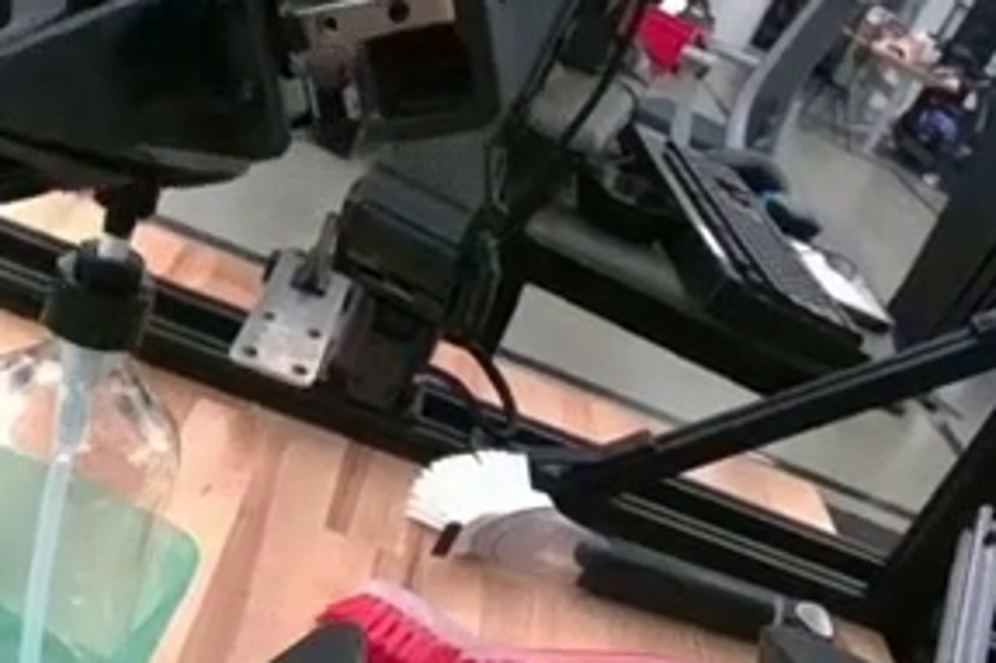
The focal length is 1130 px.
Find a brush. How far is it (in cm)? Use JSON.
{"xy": [411, 636], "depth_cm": 48.1}
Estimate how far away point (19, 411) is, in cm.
34.3
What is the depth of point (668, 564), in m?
0.645
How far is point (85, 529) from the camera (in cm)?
39.7
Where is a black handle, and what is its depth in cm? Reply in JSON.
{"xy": [629, 574], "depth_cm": 62.0}
